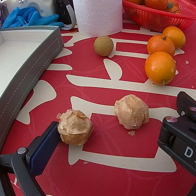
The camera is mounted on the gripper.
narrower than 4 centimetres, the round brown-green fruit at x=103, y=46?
Yep.

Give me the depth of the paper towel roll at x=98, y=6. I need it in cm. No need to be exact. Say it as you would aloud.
Fifteen centimetres.

